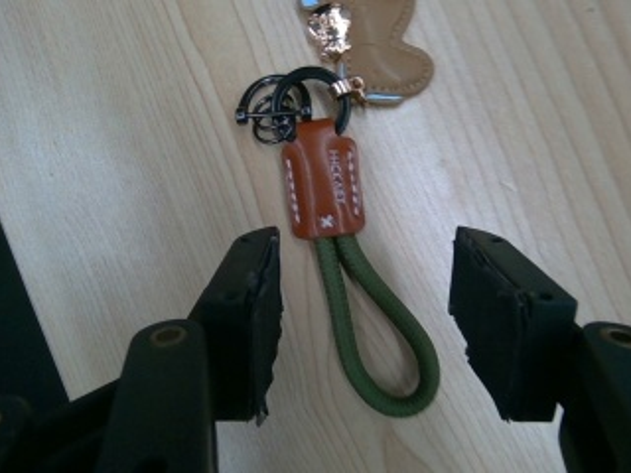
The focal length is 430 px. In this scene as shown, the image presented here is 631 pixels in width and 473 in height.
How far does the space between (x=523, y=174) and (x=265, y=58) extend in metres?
0.102

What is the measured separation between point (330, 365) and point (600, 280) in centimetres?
10.1

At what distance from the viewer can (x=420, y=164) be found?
0.152m

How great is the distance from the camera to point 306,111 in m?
0.144

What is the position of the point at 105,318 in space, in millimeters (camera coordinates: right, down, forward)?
(-75, 29, 155)

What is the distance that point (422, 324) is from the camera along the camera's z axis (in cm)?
15.0

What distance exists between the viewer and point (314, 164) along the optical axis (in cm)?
14.1

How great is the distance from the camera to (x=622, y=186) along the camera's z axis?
0.487 ft

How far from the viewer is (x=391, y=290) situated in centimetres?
14.6

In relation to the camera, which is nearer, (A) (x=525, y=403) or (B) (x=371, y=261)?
(A) (x=525, y=403)

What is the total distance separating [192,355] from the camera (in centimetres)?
6.5

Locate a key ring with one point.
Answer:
(348,245)

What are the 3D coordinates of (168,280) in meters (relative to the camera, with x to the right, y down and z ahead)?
(-0.052, 0.016, 0.154)

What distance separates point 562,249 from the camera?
0.489 feet

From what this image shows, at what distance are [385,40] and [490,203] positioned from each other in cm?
6.9

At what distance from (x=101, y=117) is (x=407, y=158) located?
11.1 centimetres

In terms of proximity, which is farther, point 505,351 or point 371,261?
point 371,261
